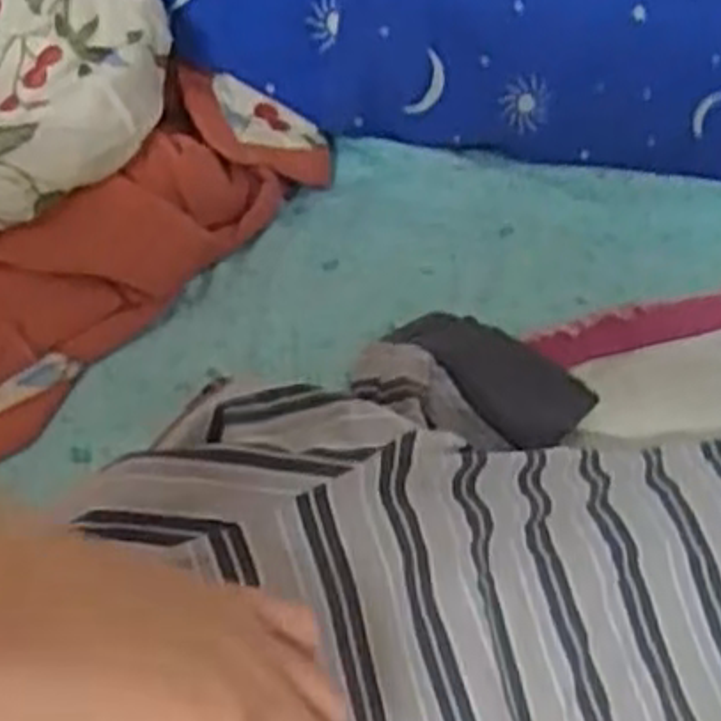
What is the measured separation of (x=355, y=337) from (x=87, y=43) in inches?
9.63

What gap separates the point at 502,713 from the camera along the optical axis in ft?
1.52

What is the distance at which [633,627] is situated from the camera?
1.627 ft

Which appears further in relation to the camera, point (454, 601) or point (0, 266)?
point (0, 266)

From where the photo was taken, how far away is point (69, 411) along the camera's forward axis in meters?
0.67

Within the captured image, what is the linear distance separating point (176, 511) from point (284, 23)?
454 millimetres

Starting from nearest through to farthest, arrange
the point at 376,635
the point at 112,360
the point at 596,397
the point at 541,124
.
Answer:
the point at 376,635 < the point at 596,397 < the point at 112,360 < the point at 541,124

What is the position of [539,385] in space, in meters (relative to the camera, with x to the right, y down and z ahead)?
(0.098, 0.014, 0.637)

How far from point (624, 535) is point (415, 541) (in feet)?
0.35

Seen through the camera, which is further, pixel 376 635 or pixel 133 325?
pixel 133 325

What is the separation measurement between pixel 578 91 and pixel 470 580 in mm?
410

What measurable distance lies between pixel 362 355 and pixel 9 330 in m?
0.20

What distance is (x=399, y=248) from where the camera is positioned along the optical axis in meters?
0.72

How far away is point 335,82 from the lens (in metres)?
0.81

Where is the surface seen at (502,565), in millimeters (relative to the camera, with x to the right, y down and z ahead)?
(60, 87, 493)

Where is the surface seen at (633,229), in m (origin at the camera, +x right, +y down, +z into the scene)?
(0.178, -0.085, 0.752)

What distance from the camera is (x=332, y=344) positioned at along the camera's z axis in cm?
68.8

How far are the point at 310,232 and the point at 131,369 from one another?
149 mm

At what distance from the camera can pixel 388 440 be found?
489 millimetres

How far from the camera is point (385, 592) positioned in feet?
1.50

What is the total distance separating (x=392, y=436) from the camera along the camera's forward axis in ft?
1.61

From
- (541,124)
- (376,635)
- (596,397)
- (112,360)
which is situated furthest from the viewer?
(541,124)

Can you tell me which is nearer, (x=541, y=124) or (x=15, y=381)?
(x=15, y=381)
